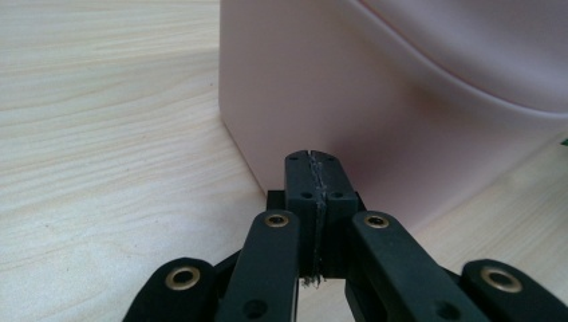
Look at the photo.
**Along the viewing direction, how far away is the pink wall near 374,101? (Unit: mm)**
Around 77 mm.

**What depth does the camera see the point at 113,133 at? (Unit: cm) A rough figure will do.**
It's roughly 19 cm from the lens.

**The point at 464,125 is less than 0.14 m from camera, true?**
yes

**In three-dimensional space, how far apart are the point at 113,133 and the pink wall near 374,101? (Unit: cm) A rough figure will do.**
Around 17 cm, point to point.

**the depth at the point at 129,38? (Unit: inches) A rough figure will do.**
About 10 in from the camera.

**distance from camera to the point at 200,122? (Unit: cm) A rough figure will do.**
Around 21 cm.

